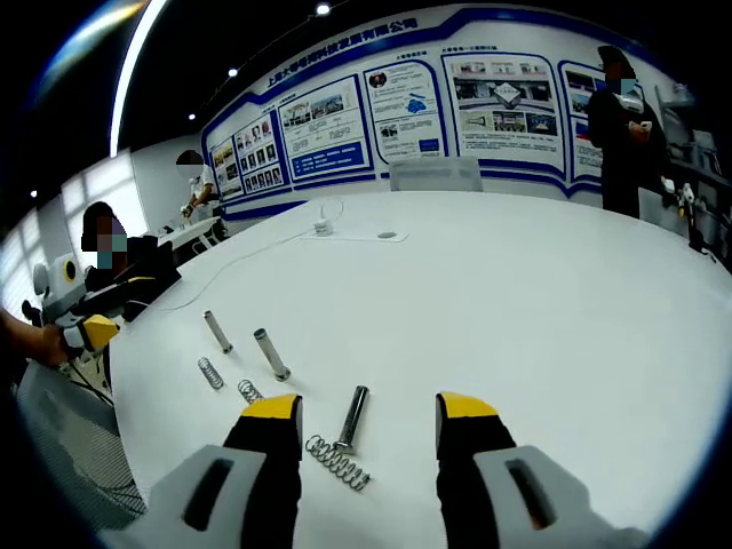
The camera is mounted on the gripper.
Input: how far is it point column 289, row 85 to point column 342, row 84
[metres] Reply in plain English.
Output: The estimated distance from point column 342, row 84 to point column 289, row 85 is 0.78 m.
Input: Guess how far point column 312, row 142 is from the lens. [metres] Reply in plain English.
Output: Point column 312, row 142 has a depth from the camera of 2.35 m.
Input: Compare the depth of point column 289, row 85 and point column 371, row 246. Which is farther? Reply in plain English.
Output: Between point column 371, row 246 and point column 289, row 85, the one that lies farther from the camera is point column 289, row 85.
